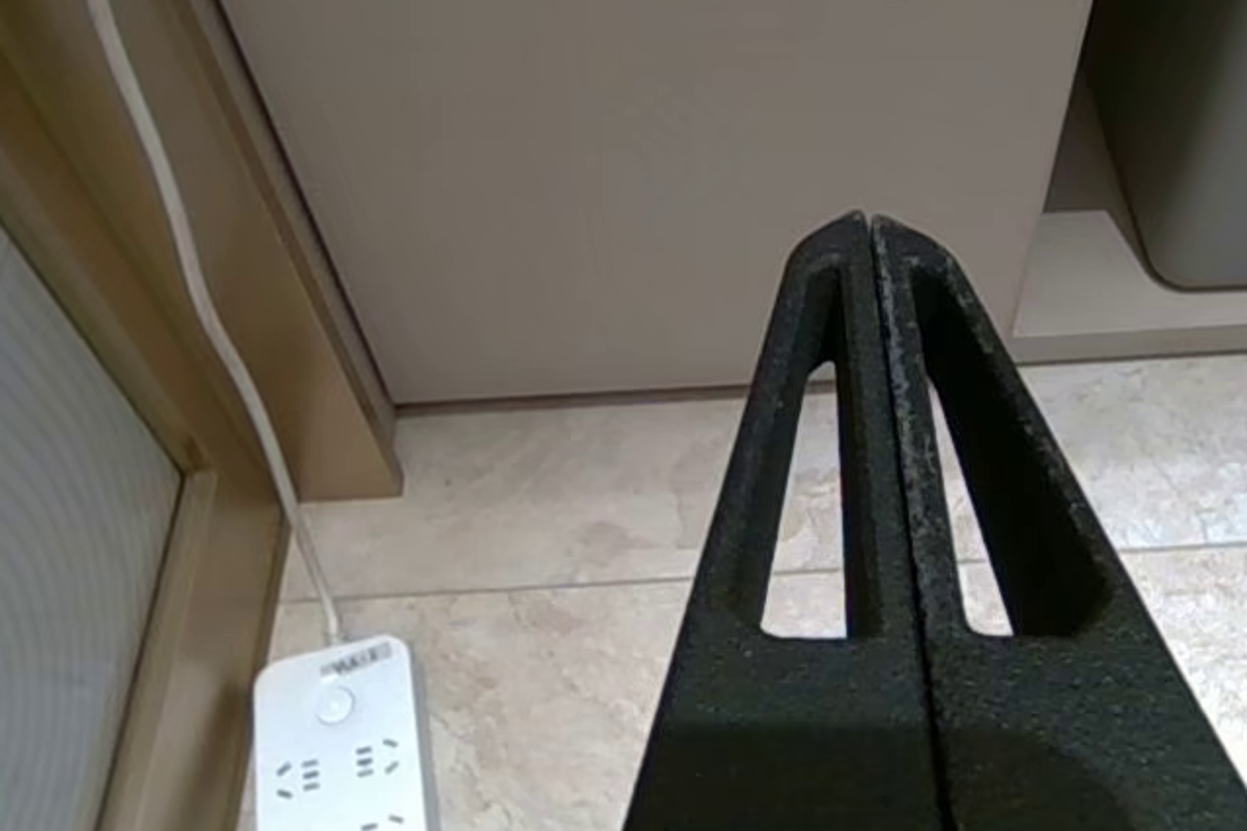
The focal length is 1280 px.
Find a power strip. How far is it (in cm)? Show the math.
Position in the image: (344, 816)
Opposite edges: (257, 804), (431, 800)
Apparent span = sqrt((431 - 257)**2 + (804 - 800)**2) = 174 px
Physical span ~ 9.6 cm
Depth = focal length * physical span / apparent span = 1280 * 9.6 / 174 = 70.6 cm
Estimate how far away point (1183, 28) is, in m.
0.75
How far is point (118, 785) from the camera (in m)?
0.60
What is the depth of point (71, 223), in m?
0.55
